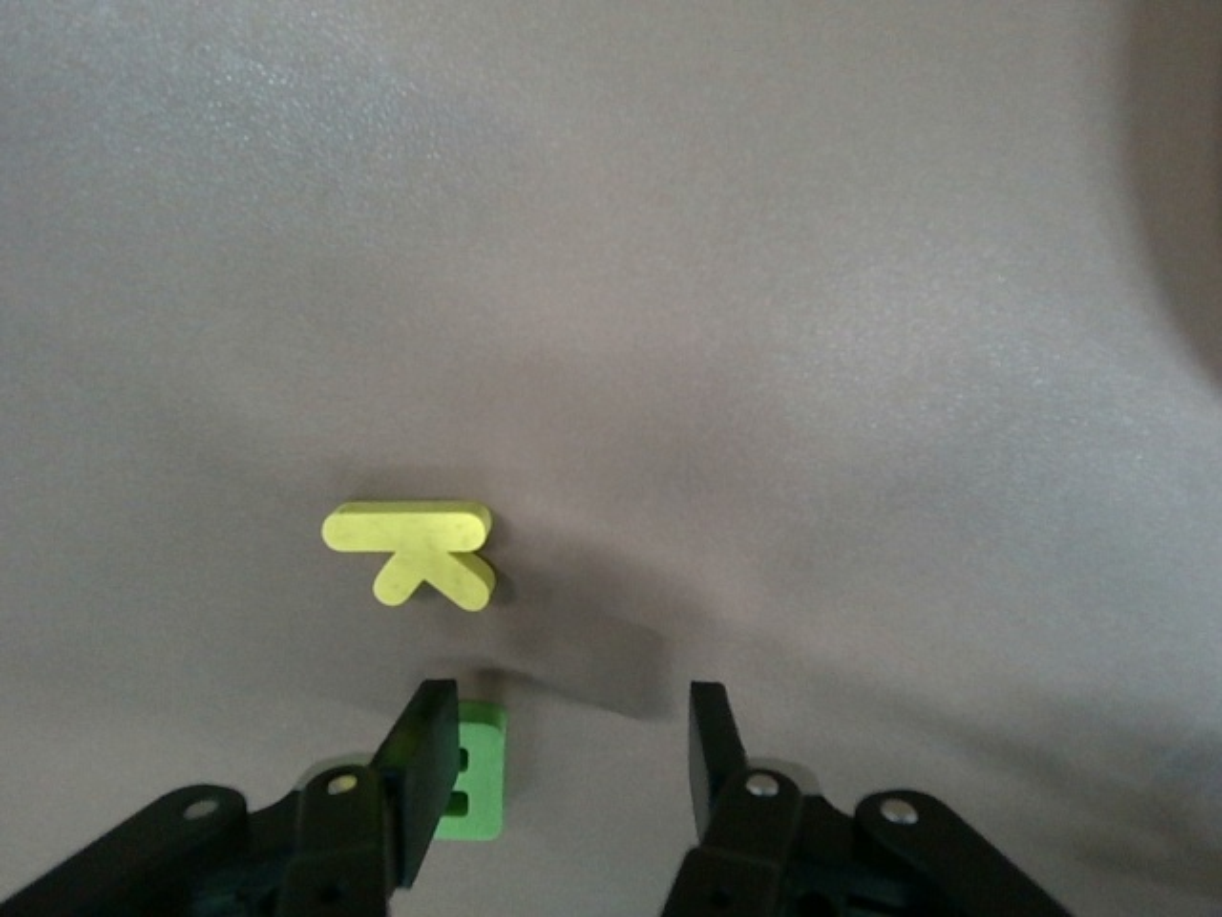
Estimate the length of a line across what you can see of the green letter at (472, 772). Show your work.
Real size ~ 3.3 cm
Opposite edges: (469, 841), (477, 702)
Size in pixels = sqrt((477 - 469)**2 + (841 - 702)**2) = 139 px
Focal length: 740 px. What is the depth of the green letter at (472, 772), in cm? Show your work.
Depth = focal length * real size / size in pixels = 740 * 3.3 / 139 = 17.6 cm
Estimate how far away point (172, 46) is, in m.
0.135
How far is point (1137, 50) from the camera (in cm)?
13.8
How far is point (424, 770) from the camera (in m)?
0.134
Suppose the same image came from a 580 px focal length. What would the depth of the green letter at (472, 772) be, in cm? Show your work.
Depth = focal length * real size / size in pixels = 580 * 3.3 / 139 = 13.8 cm
